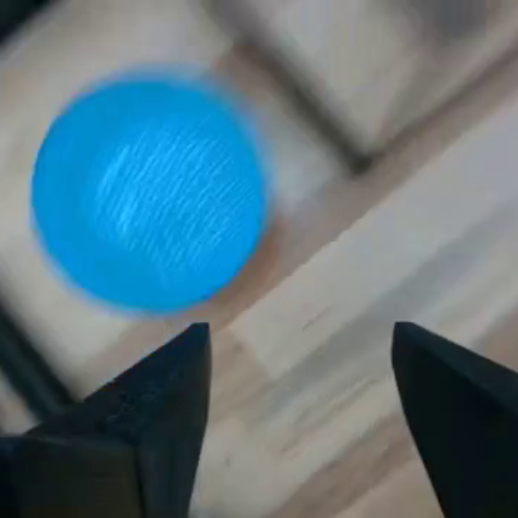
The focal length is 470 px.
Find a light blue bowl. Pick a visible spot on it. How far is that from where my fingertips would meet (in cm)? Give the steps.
Where the fingertips would meet: pixel (303, 345), depth ≈ 11.0 cm
Light blue bowl: pixel (150, 194), depth ≈ 24.8 cm
Ahead = object depth - fingertip depth = 24.8 - 11.0 = 13.8 cm
Right of the fingertips ≈ -6.9 cm
Down from the fingertips ≈ -5.6 cm
Distance = sqrt(ahead^2 + right^2 + down^2) = sqrt(13.8^2 + (-6.9)^2 + (-5.6)^2) = 16.4 cm
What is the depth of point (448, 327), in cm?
28.4
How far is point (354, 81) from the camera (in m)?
0.244
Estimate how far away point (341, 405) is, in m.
0.289
